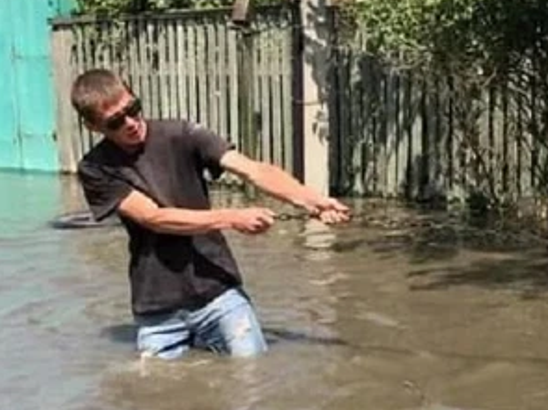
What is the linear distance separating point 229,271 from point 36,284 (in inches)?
141

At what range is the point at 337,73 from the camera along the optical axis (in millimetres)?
15276

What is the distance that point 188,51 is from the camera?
17.4 metres

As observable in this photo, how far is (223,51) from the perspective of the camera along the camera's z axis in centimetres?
1677

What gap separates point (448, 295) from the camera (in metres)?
9.71

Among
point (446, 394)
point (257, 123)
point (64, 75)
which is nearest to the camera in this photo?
point (446, 394)

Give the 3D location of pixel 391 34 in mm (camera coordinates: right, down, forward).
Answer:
(949, -1387, 12547)

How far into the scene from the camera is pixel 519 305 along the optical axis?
363 inches

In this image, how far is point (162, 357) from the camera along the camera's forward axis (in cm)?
788

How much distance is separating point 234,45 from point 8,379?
898 centimetres

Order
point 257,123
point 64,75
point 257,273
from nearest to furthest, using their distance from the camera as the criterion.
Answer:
point 257,273 → point 257,123 → point 64,75

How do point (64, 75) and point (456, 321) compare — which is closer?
point (456, 321)

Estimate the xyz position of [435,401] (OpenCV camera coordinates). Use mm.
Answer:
(726, 886, 6953)

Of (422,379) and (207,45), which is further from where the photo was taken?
(207,45)

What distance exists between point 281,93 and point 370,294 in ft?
20.3

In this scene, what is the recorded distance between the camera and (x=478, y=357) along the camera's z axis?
25.8ft

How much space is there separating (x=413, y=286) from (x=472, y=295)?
60 cm

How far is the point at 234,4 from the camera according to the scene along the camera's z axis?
652 inches

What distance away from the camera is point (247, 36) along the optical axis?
16128 millimetres

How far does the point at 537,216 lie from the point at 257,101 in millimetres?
4278

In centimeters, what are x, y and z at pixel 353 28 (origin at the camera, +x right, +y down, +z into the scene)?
(77, -171, 1496)

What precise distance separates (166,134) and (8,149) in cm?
1350

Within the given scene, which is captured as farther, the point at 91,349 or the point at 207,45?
the point at 207,45
